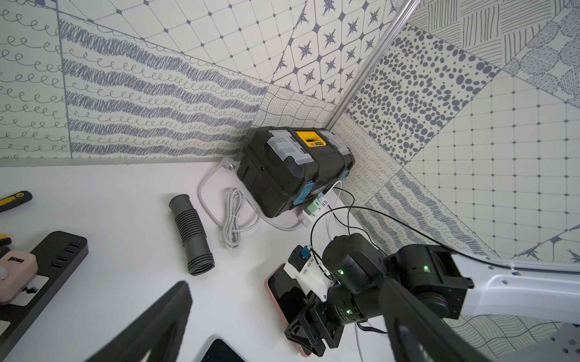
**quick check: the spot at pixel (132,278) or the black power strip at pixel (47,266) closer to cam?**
the black power strip at pixel (47,266)

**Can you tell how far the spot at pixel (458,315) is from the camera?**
253 mm

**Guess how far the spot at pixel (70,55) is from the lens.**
342 mm

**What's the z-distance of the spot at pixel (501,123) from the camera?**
558 mm

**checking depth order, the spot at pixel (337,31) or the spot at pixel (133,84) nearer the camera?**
the spot at pixel (133,84)

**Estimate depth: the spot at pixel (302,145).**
611 mm

